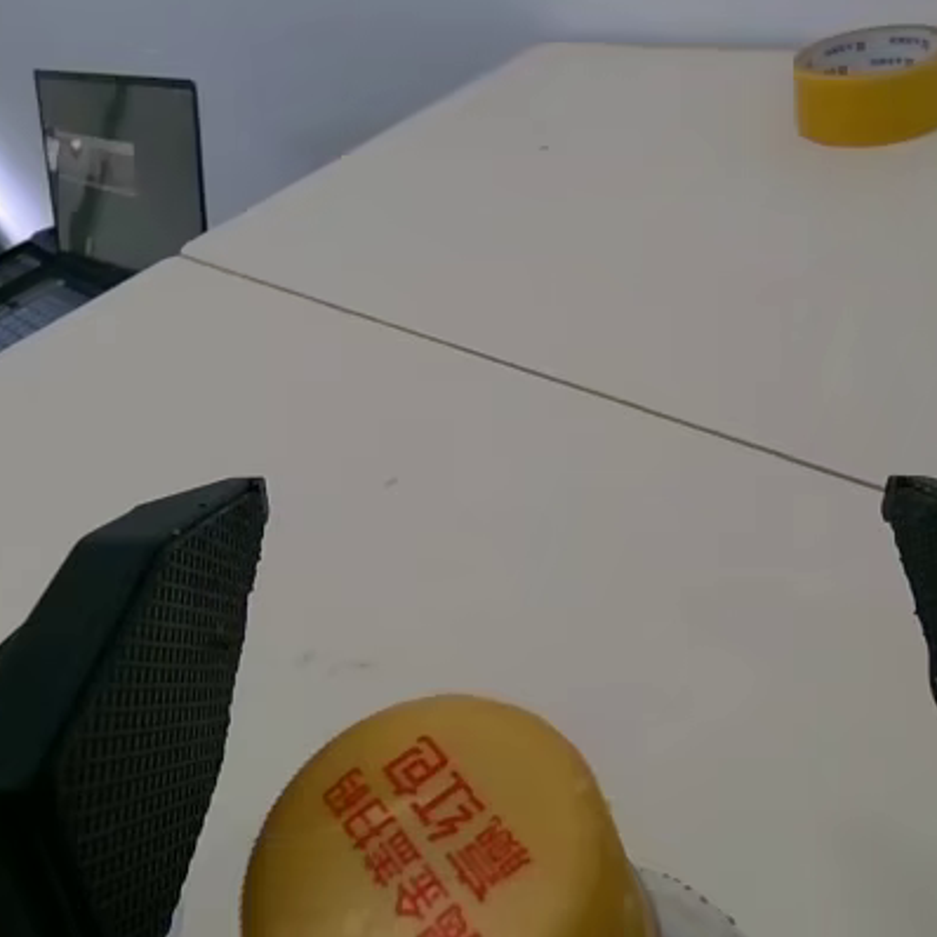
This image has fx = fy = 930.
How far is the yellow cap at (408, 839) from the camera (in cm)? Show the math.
Real size ≈ 3.0 cm
Edges: (257, 839), (617, 839)
Apparent size = 617 - 257 = 360 px
Distance from the camera = focal length · real size / apparent size = 930 · 3.0 / 360 = 7.8 cm
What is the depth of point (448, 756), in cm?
7.6
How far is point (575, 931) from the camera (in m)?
0.070
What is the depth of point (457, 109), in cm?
71.9
